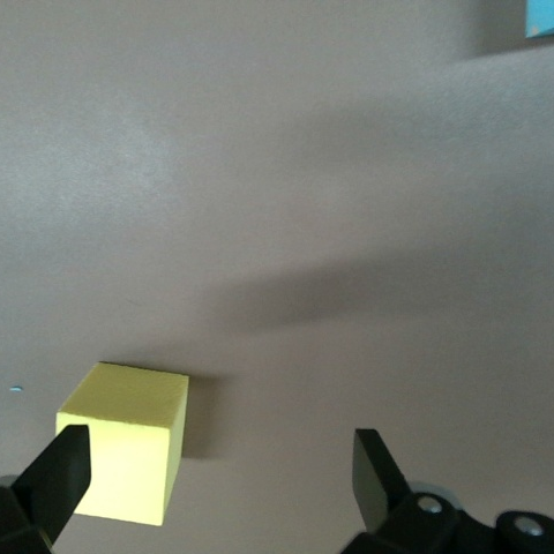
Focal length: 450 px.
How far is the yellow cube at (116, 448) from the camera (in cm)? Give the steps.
Physical span ≈ 8.3 cm
Endpoints: (106, 517), (129, 367)
Span in pixels = √((129 - 106)² + (517 - 367)²) = 152 px
Depth = focal length · physical span / span in pixels = 450 · 8.3 / 152 = 24.6 cm
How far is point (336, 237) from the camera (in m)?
0.26
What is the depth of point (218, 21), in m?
0.23
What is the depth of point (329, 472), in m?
0.30
